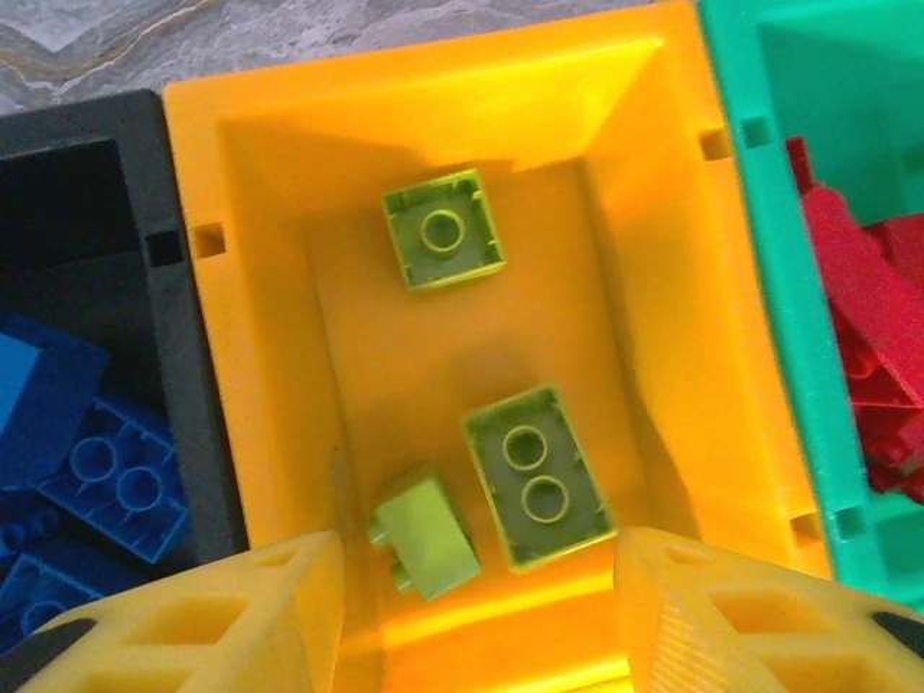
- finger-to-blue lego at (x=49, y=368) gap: 12.4 cm
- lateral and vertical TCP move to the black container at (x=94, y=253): 12.2 cm to the left; 2.1 cm up
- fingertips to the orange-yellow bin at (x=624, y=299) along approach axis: 10.3 cm
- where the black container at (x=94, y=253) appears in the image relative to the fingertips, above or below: above
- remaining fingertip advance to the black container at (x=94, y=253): 10.5 cm
